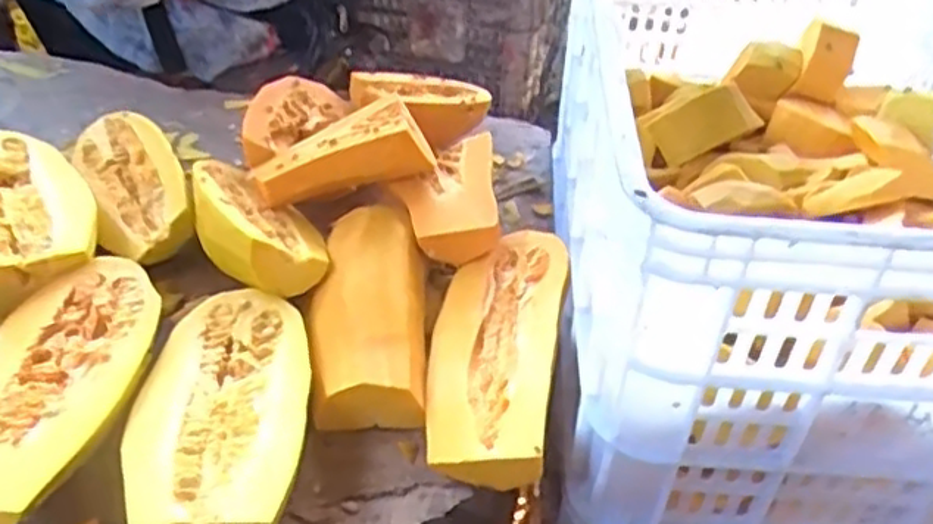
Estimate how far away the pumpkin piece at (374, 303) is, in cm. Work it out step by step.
Endpoints: (365, 205), (365, 429)
Physical size: about 18.1 cm
Apparent size = 429 - 205 = 224 px
Focal length: about 870 px
Distance = focal length * physical size / apparent size = 870 * 18.1 / 224 = 70.3 cm
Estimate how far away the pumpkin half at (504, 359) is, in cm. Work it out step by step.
Endpoints: (513, 232), (479, 486)
Physical size: about 19.6 cm
Apparent size = sqrt((513 - 479)^2 + (486 - 232)^2) = 256 px
Distance = focal length * physical size / apparent size = 870 * 19.6 / 256 = 66.6 cm
